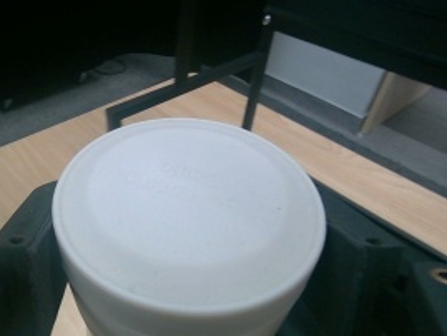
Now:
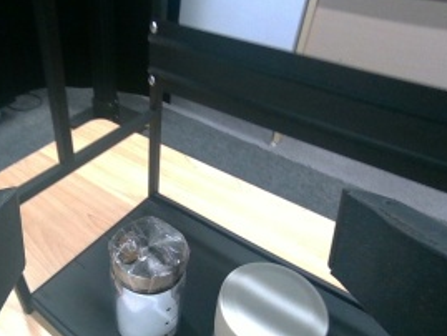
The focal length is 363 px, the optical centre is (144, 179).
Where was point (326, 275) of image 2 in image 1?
hidden
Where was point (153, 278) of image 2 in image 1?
hidden
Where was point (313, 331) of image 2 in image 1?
hidden
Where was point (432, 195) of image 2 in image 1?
out of view
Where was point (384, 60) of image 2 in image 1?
out of view
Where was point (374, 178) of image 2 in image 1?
out of view
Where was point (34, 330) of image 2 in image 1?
hidden
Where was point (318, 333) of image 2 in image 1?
hidden
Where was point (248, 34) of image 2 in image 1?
hidden
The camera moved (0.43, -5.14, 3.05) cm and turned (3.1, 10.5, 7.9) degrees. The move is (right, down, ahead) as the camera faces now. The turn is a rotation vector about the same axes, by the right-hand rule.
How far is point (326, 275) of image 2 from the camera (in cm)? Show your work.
Same point in image 1: hidden, so can't triangulate
Depth ~ 41.1 cm
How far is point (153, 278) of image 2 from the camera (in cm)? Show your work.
Same point in image 1: hidden, so can't triangulate
Depth ~ 27.2 cm
